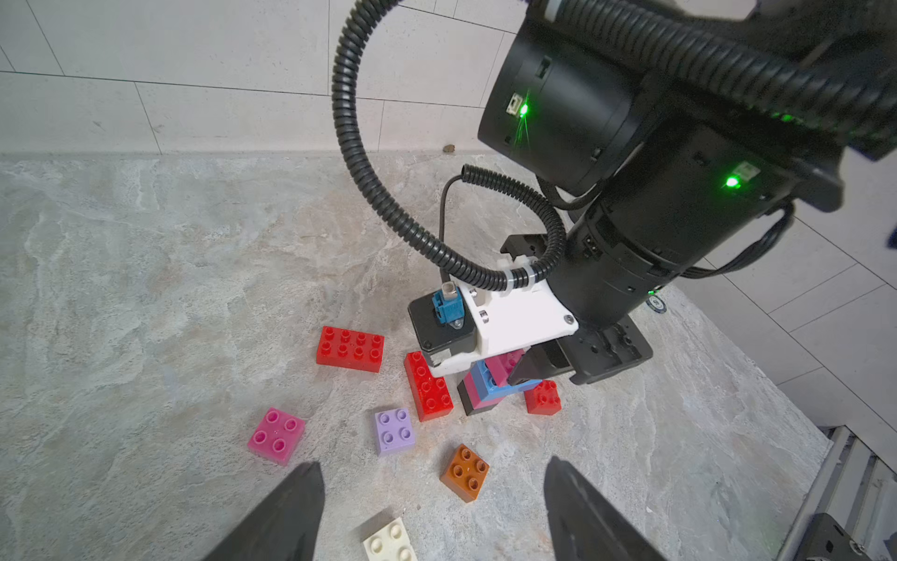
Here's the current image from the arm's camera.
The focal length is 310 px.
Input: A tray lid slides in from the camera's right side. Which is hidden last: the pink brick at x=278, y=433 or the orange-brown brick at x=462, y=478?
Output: the pink brick
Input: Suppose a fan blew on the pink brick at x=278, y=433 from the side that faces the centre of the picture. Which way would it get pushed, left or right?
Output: left
